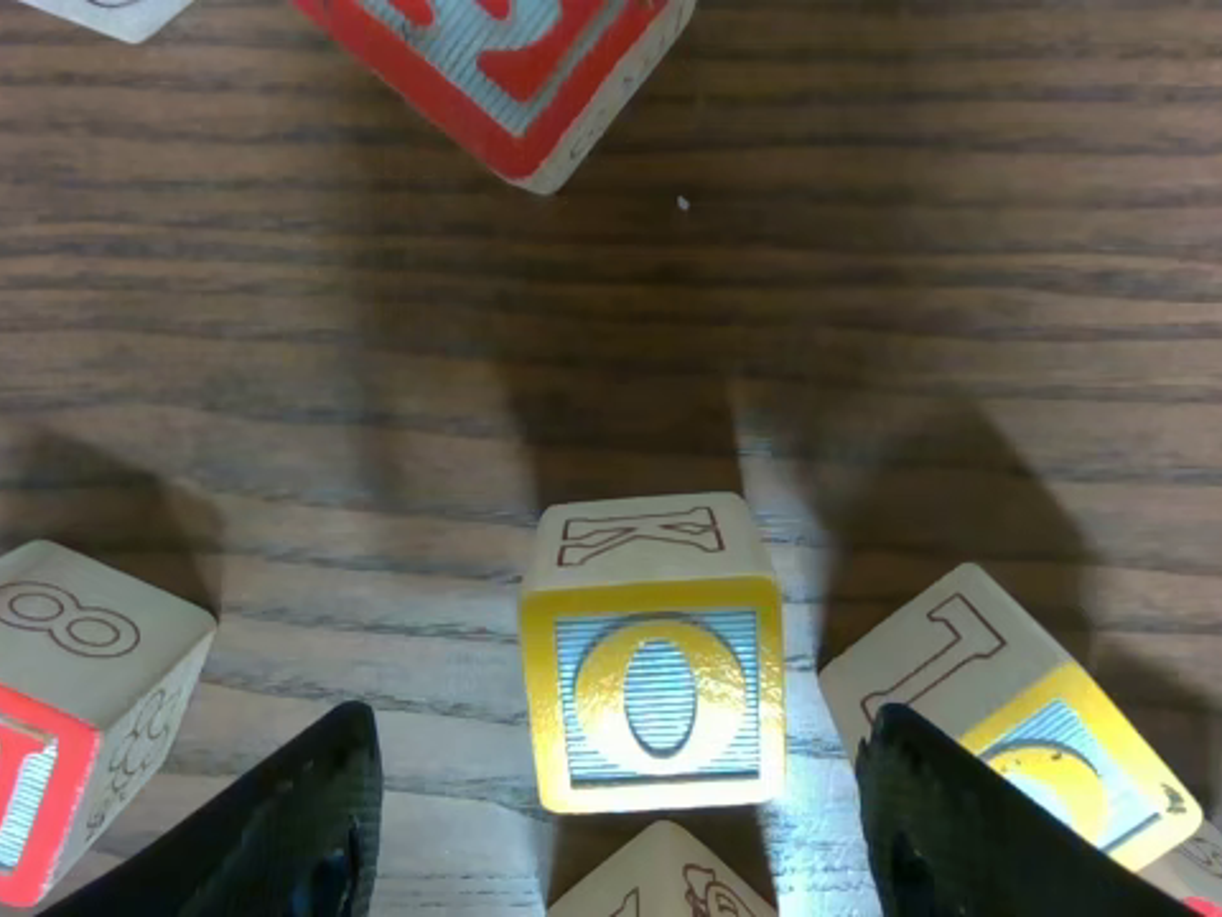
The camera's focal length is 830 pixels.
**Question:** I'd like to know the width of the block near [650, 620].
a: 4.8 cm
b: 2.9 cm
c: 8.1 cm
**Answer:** b

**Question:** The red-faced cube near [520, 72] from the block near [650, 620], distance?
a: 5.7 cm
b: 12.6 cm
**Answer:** a

